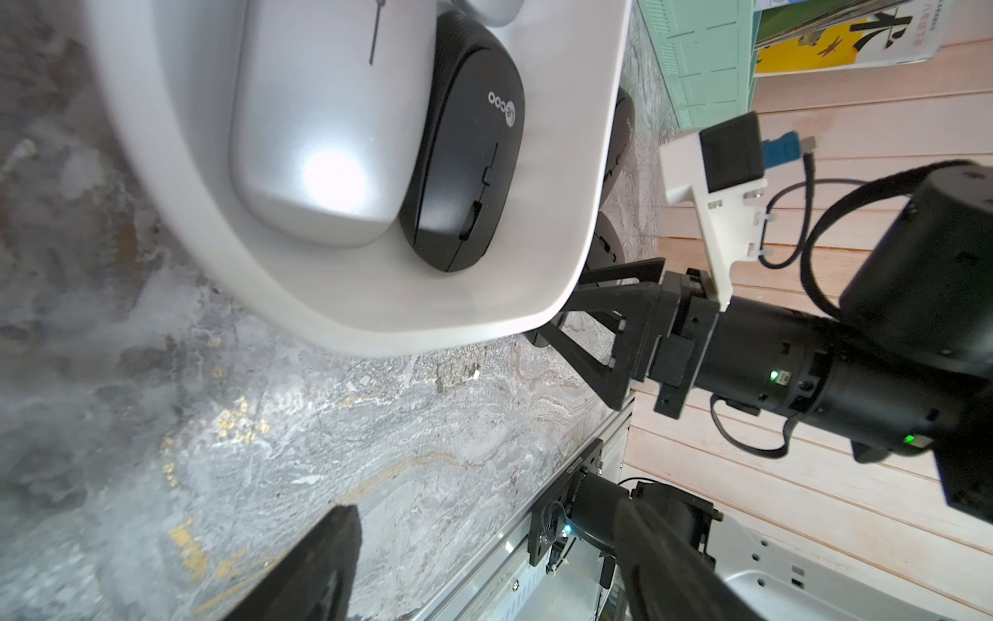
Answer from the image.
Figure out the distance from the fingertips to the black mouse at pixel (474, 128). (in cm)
12.5

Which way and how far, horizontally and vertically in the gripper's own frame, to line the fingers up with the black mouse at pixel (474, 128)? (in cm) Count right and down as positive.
(-0.5, -8.9)

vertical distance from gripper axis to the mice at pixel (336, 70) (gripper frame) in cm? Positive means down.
-10.1

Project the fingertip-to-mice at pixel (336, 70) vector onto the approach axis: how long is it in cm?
4.9

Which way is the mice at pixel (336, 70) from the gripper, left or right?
left

